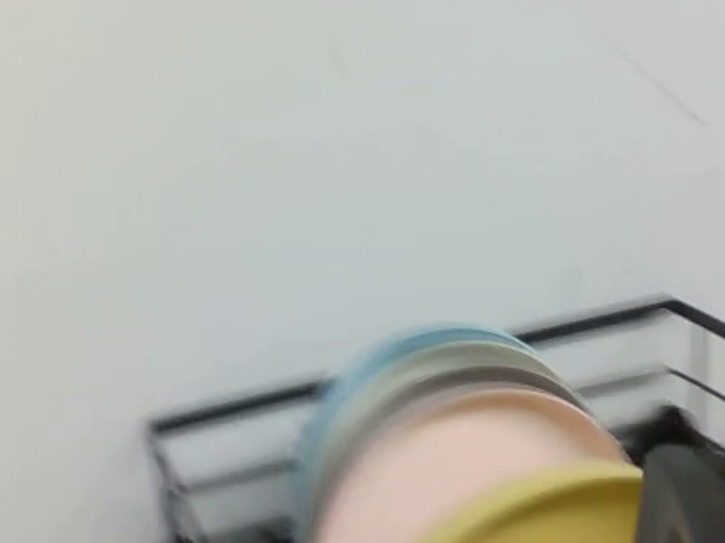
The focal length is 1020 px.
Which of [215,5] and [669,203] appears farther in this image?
[669,203]

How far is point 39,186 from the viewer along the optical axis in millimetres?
552

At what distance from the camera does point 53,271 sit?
22.39 inches

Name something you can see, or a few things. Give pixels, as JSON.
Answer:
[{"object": "rack", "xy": [239, 409]}]

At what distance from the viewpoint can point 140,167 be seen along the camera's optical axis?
1.859 feet

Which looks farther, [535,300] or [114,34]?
[535,300]

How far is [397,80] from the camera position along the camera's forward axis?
0.601m

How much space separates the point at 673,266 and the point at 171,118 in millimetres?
353

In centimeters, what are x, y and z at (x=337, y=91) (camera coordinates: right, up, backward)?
(-1.4, 10.4, -59.1)

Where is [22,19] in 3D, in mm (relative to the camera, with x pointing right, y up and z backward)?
(-175, 130, -524)

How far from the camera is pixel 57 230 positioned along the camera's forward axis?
0.563m

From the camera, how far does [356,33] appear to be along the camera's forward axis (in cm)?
58.5

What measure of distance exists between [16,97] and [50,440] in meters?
0.201

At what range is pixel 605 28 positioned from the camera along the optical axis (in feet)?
2.082

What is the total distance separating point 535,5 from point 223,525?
0.373 m

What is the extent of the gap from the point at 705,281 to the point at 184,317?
35.7 centimetres

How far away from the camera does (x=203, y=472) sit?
2.090ft
